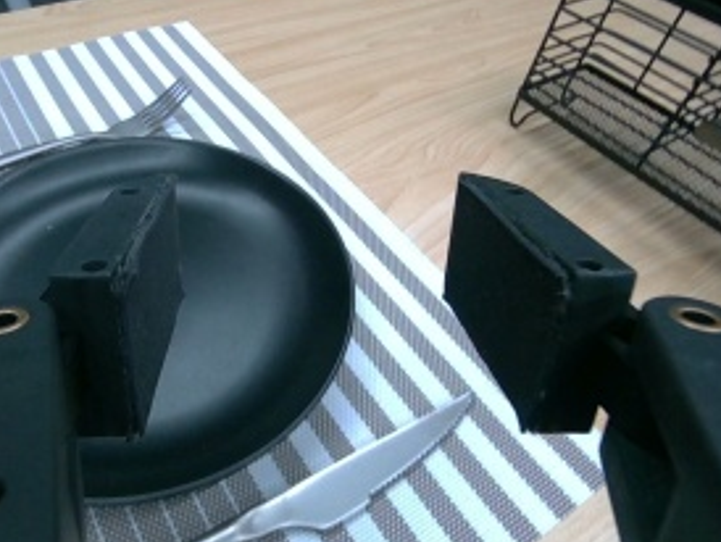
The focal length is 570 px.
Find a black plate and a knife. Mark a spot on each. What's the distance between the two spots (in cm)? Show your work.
Black plate: at (264, 319), depth ≈ 29.2 cm
Knife: at (330, 495), depth ≈ 23.5 cm
Difference across the image ≈ 7.1 cm
Depth difference = 29.2 - 23.5 = 5.7 cm
Distance = sqrt(difference across the image^2 + depth difference^2) = sqrt(7.1^2 + 5.7^2) = 9.1 cm
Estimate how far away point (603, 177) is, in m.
0.397
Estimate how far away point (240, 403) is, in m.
0.261
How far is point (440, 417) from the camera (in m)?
0.262
